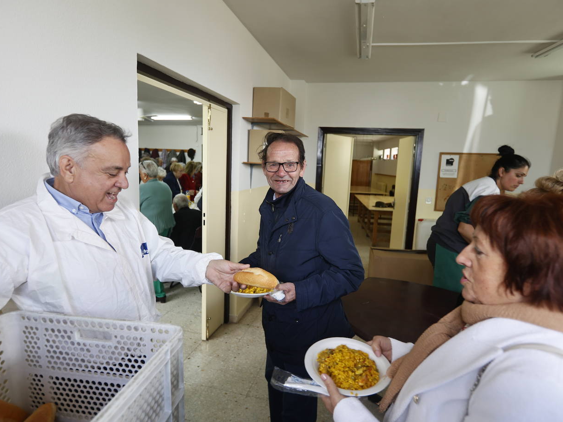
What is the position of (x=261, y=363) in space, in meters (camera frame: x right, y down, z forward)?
(-0.17, 1.30, 2.71)

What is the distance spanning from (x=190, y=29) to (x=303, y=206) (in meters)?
1.52

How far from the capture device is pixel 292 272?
1578 mm

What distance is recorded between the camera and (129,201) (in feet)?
4.76

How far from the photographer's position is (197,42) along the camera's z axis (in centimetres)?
226

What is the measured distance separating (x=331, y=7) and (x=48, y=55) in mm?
2209

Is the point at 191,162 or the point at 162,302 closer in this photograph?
the point at 162,302

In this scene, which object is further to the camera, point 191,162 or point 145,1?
point 191,162

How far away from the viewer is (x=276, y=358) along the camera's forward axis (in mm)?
1657

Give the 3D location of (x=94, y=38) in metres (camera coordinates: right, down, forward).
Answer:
(-0.82, -0.76, 1.40)

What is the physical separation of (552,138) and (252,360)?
5.07 m

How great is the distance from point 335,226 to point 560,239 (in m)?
0.92

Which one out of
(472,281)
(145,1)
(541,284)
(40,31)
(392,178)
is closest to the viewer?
(541,284)

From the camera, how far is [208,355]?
2800 millimetres

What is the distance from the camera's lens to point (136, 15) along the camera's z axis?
1644 mm

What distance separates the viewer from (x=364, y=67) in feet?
13.7

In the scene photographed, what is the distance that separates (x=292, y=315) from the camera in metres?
1.57

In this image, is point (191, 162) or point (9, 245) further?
point (191, 162)

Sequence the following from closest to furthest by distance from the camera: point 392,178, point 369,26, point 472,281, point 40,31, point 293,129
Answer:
point 472,281, point 40,31, point 369,26, point 293,129, point 392,178

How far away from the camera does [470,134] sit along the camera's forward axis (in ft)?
15.5

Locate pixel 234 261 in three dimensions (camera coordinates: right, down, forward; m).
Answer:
(-0.51, 0.55, 3.49)

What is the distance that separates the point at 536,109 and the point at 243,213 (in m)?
4.43

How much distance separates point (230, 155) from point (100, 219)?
2103 millimetres
